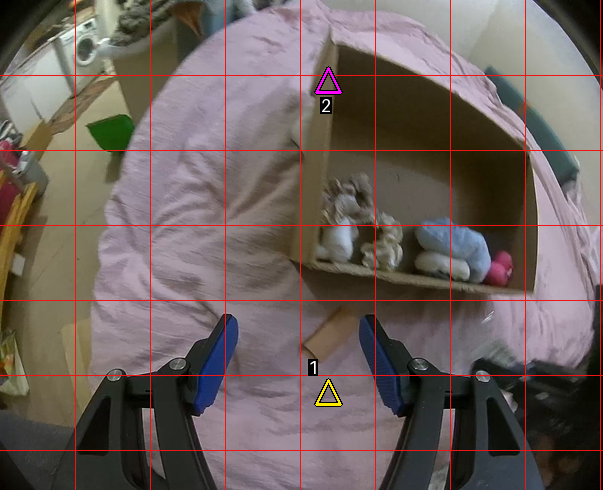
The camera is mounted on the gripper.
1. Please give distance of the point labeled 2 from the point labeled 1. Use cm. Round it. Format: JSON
{"result_cm": 26}
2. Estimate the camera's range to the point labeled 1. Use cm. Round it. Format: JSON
{"result_cm": 18}
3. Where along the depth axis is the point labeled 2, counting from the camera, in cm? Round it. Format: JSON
{"result_cm": 14}
